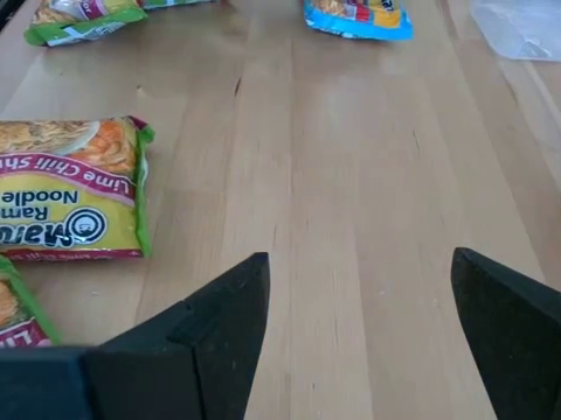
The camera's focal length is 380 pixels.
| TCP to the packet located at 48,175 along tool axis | 13 centimeters |
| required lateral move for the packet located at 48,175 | left |
